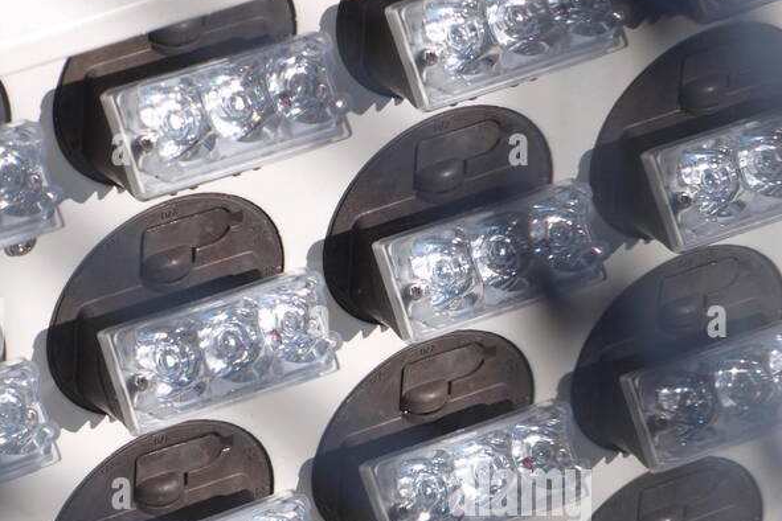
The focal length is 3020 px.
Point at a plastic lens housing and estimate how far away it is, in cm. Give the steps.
Position in the image: (226, 115)
Edge pixels: (117, 148), (340, 82)
Apparent span = √((340 - 117)² + (148 - 82)²) = 233 px
Actual span ≈ 6.7 cm
Depth = focal length · actual span / apparent span = 3020 · 6.7 / 233 = 86.8 cm
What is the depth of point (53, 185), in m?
0.865
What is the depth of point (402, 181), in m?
0.922
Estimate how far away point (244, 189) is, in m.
0.900
